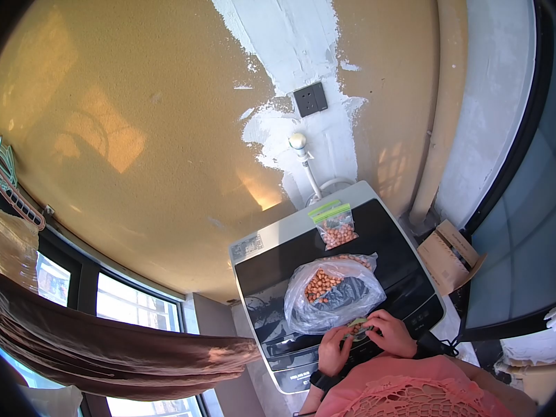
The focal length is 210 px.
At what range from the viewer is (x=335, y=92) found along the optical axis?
0.552 m

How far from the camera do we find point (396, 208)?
123.4 centimetres

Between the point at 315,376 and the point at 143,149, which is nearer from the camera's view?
the point at 315,376

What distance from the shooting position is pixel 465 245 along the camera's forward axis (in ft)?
2.726

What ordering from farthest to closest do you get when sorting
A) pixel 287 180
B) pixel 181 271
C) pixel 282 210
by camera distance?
pixel 181 271 → pixel 282 210 → pixel 287 180

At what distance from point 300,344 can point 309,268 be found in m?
0.314

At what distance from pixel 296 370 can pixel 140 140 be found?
762 mm

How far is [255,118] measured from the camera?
54.9 centimetres

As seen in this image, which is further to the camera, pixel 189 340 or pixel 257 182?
pixel 257 182

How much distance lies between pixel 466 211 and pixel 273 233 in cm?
108.9

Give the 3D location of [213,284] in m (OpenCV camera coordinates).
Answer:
(-0.402, 0.465, 1.210)

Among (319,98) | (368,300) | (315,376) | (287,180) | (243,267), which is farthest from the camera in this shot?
(287,180)

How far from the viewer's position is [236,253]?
69.8 cm

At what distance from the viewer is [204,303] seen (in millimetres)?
1264

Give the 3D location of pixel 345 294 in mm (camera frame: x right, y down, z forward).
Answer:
(181, 236, 527)

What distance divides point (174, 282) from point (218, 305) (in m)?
0.510

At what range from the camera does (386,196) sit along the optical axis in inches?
42.85

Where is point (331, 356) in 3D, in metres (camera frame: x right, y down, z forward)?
(0.112, 0.328, 0.376)

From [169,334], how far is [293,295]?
0.991 feet

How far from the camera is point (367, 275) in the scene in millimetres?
475

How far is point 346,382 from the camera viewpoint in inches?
10.69

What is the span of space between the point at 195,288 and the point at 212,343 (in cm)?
85.3

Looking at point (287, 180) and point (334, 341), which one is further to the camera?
point (287, 180)
